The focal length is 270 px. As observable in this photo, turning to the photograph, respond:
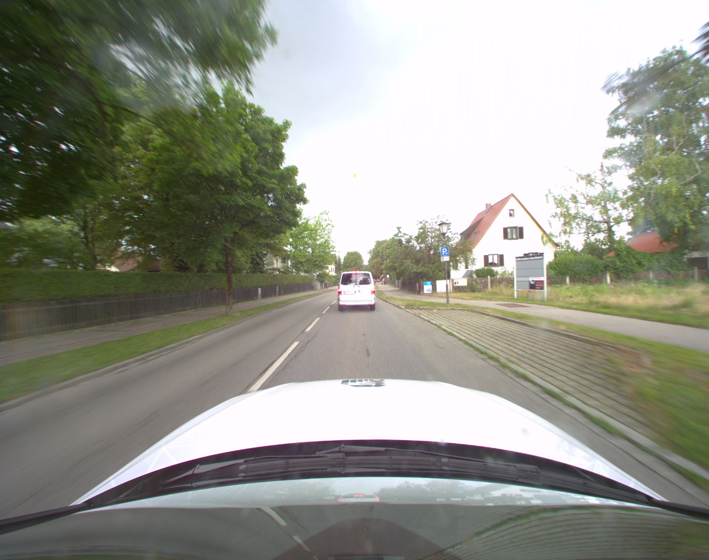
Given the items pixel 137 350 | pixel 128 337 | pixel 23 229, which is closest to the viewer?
pixel 137 350

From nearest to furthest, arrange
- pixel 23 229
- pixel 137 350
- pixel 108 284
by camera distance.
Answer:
pixel 137 350 → pixel 108 284 → pixel 23 229

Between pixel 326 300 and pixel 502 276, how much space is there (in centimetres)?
1395

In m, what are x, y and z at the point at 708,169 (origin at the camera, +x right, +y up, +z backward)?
(4.25, 1.31, -3.23)

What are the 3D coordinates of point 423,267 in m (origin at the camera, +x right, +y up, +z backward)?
(5.01, 0.82, -20.82)

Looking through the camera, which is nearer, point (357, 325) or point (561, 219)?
point (357, 325)

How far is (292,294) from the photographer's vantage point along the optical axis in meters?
31.5

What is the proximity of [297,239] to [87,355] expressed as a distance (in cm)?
3711

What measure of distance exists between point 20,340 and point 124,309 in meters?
3.15

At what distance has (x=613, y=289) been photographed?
1648cm

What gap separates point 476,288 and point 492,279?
1527 mm

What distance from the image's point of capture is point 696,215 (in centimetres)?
1955

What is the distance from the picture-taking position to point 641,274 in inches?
787

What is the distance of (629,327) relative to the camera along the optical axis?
6436 millimetres

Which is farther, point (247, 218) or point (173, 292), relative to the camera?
point (173, 292)

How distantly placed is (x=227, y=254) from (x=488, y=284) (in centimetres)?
1828

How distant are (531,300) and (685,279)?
55.2 ft

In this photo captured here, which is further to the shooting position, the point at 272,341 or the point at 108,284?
the point at 108,284

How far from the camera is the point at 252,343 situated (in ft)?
22.9

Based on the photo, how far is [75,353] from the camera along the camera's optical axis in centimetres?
628

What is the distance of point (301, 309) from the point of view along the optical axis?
15.1 metres

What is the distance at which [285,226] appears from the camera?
526 inches

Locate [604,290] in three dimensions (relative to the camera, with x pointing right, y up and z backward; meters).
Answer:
(15.19, -0.74, -16.44)
